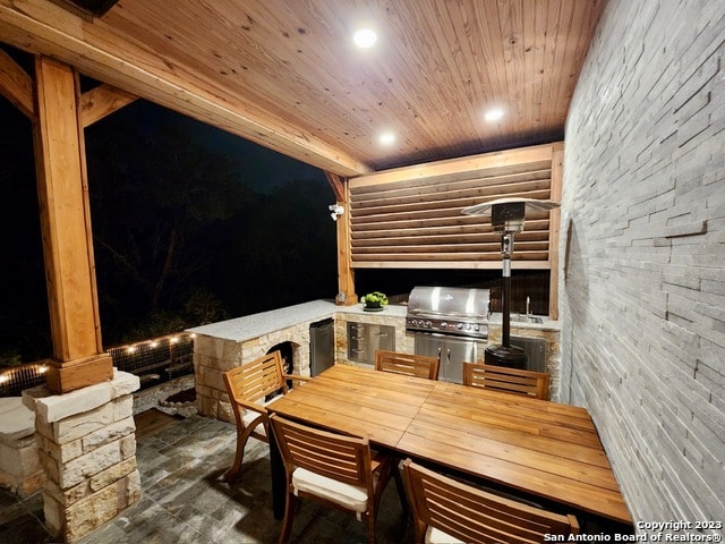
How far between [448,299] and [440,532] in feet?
10.1

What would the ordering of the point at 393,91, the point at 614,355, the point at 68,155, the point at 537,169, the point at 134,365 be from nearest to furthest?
the point at 614,355
the point at 68,155
the point at 393,91
the point at 537,169
the point at 134,365

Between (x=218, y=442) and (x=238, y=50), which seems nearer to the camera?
(x=238, y=50)

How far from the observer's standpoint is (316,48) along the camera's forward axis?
2.12 m

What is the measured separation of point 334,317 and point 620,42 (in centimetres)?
427

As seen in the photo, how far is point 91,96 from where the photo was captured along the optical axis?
218 centimetres

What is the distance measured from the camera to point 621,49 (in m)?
1.45

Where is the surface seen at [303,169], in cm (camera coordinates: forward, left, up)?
(2508, 490, 844)

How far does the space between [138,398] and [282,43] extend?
15.1 ft

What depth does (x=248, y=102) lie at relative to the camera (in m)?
2.87

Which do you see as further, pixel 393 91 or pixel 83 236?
pixel 393 91

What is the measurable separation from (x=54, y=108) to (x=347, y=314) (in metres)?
3.77

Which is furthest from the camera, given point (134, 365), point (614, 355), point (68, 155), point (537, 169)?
point (134, 365)

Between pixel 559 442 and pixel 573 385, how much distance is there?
50.1 inches

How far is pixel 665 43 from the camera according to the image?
1019 mm

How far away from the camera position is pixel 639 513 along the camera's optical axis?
1.10m

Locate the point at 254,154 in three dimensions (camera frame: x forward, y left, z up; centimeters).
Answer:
(2314, 822, 891)

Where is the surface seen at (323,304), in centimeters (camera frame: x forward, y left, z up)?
(561, 72, -59)

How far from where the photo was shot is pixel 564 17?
1873 mm

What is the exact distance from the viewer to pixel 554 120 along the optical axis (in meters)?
3.45

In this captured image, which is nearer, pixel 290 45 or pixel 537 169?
pixel 290 45

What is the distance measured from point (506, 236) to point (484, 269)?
1.59 meters

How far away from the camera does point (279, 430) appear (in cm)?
169
